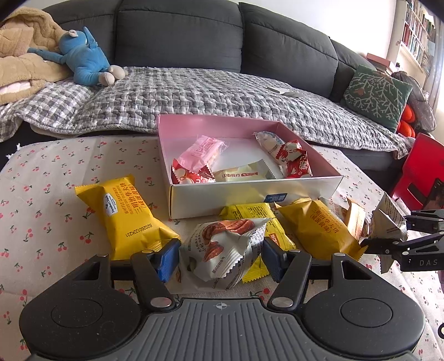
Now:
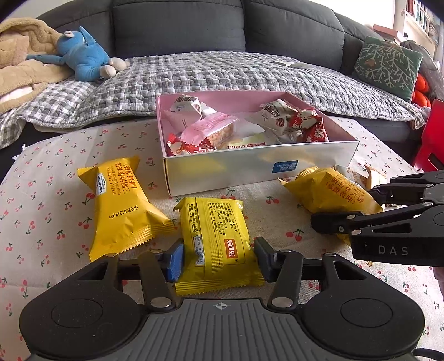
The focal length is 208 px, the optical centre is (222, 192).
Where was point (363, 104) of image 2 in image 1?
[349, 135]
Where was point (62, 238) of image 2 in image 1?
[63, 251]
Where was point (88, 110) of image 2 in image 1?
[87, 119]
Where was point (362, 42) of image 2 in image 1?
[354, 71]
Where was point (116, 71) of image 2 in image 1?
[115, 79]
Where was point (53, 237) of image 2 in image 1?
[54, 248]
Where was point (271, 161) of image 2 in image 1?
[263, 193]
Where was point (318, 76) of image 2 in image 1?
[309, 106]
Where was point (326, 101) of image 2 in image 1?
[314, 132]
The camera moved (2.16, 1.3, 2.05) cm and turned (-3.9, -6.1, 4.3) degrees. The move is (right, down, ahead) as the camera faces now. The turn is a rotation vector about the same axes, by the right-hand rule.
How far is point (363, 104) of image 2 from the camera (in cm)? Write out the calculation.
Match in image 1: (349, 135)
Lens distortion: too large to triangulate
Estimated depth: about 44.9 cm
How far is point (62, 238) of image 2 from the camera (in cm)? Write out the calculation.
Match in image 1: (63, 251)
Lens distortion: too large to triangulate
Estimated depth: about 15.8 cm
